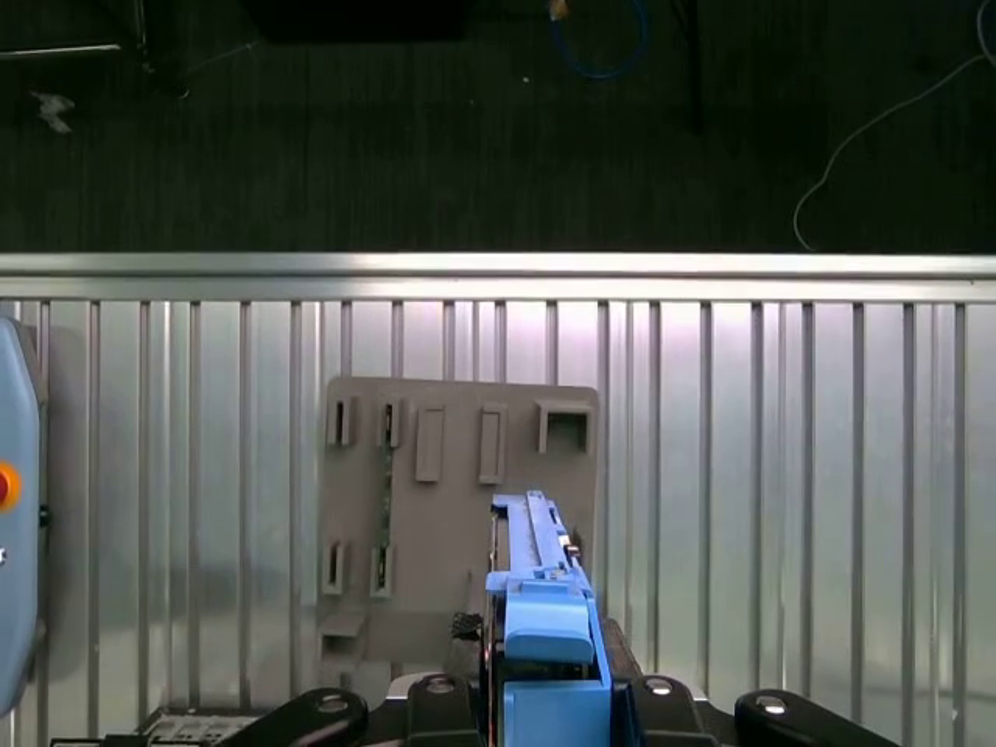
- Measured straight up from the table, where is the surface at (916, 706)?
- Its height is 0.0cm.
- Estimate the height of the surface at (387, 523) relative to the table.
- Its height is 1.5cm.
